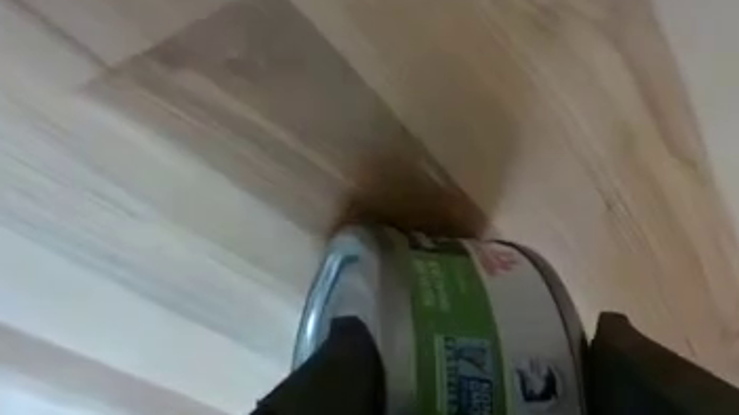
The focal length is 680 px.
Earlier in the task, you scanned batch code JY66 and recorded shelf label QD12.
1. Hey, which is nearer the camera, the surface at (537, 199) or the green-labelled tin at pixel (483, 386)? Answer in a sentence.
It looks like the green-labelled tin at pixel (483, 386) is nearer.
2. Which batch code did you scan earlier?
JY66
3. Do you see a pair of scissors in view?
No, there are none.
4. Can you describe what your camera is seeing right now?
A tin with a green and white label is between two dark gripper fingers, against a pale wooden surface.
5. What's the range from the camera to the surface at (508, 371)? Answer in a sentence.
The camera is 9.0 centimetres from the surface at (508, 371).
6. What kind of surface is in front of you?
It is a light-coloured wooden surface with visible grain.
